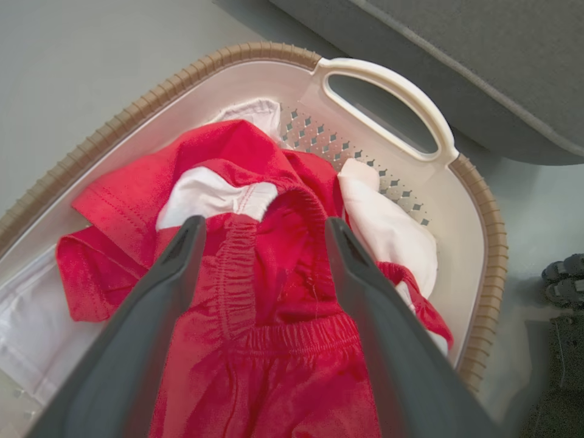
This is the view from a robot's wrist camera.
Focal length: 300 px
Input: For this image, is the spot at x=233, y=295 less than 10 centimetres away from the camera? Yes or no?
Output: no
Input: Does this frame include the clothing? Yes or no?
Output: yes
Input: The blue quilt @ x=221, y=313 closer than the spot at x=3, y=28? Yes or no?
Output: not found
